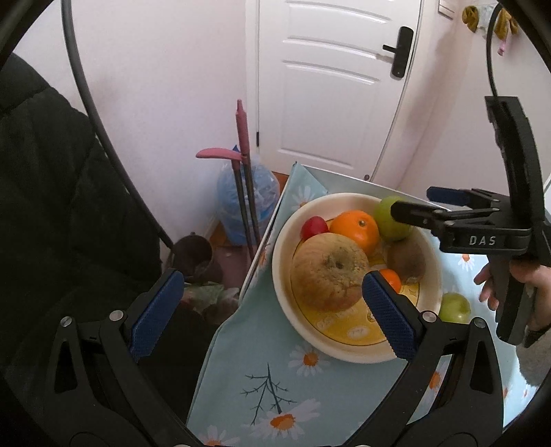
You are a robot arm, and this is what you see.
The point at (221, 343) has a depth from the camera of 6.1 inches.
From the viewpoint of this photo, the point at (347, 346) is 6.2 inches away.
From the lens, the point at (367, 79) is about 31.7 inches away.
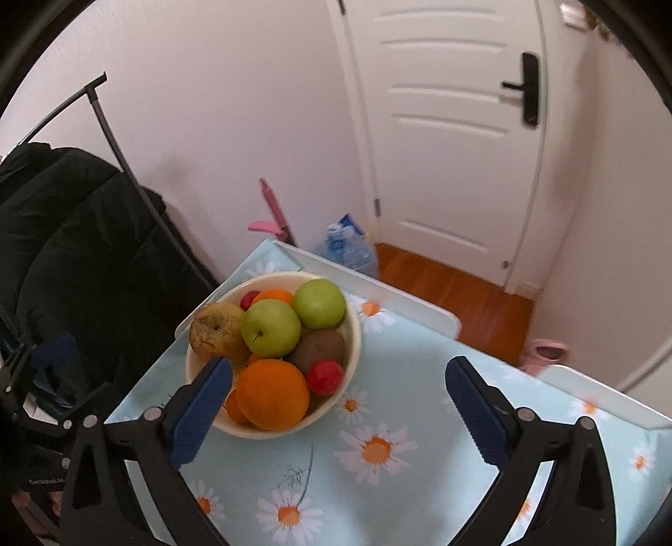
The point at (164, 180) has a depth from the camera of 21.1 inches.
From the viewpoint of this photo, the point at (188, 266) is 20.5 inches away.
From the lens, the point at (345, 357) is about 9.2 inches away.
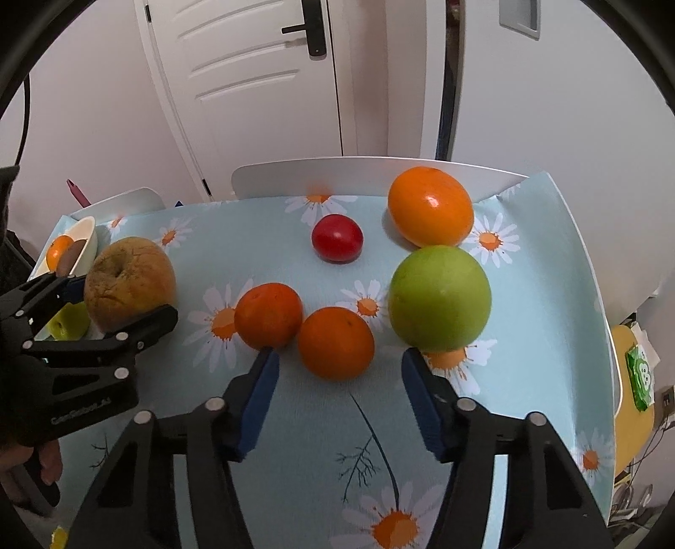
The point at (480, 391) has a depth from the camera of 4.5 inches.
From the viewpoint of this photo, the point at (265, 376) is 3.7 inches away.
From the lens, the point at (182, 145) is about 38.4 inches away.
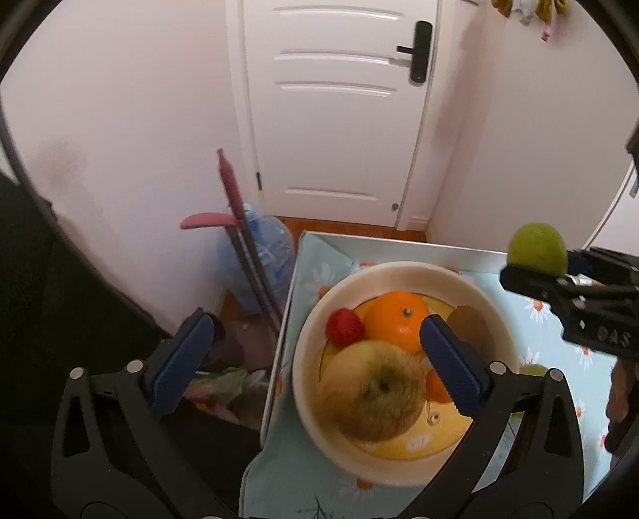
The point at (431, 112) has a depth from the camera of 33.1 inches.
From the viewpoint of this photo, the point at (339, 193) is 49.1 inches away.
From the lens, the point at (382, 134) is about 38.2 inches away.
